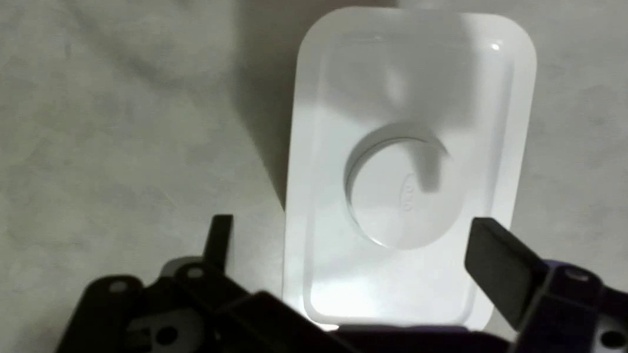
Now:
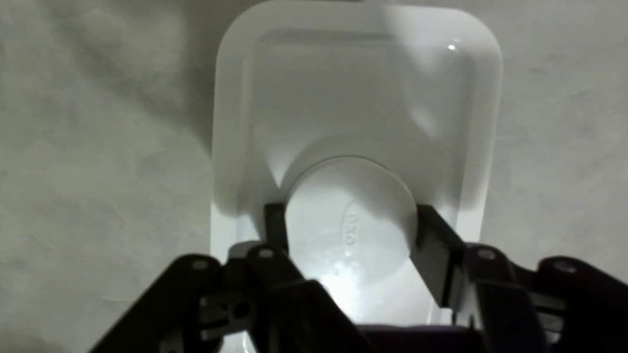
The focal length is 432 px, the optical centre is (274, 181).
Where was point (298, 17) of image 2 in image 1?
[361, 24]
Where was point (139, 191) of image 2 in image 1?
[188, 178]
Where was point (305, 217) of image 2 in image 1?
[363, 190]
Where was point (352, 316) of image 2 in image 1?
[399, 275]
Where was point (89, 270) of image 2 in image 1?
[142, 251]
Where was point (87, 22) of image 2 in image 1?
[144, 26]
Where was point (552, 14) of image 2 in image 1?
[567, 15]
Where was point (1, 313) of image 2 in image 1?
[61, 290]
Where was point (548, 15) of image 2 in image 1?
[563, 16]
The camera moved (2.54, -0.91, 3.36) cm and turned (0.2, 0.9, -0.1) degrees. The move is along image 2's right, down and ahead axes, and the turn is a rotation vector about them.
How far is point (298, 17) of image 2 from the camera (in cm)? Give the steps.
Match in image 1: (361, 24)
Lens distortion: small
With the camera's turn undone = (361, 24) rotated by (-0.2, -0.9, 0.1) degrees = (354, 26)
Parallax in x = 354 - 298 = 56 px
Pixels from centre = 354 - 274 = 80 px
Depth = (focal length * move right - pixels from centre * move ahead) / parallax = (432 * 2.54 - 80 * 3.36) / 56 = (1097.28 - 268.8) / 56 = 828.48 / 56 = 14.8 cm
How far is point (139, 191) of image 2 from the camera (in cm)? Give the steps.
Match in image 1: (188, 178)
Lens distortion: small
With the camera's turn undone = (188, 178) rotated by (-0.2, -0.9, 0.1) degrees = (181, 179)
Parallax in x = 181 - 139 = 42 px
Pixels from centre = 181 - 274 = -93 px
Depth = (focal length * move right - pixels from centre * move ahead) / parallax = (432 * 2.54 - (-93) * 3.36) / 42 = (1097.28 - (-312.48)) / 42 = 1409.76 / 42 = 33.6 cm
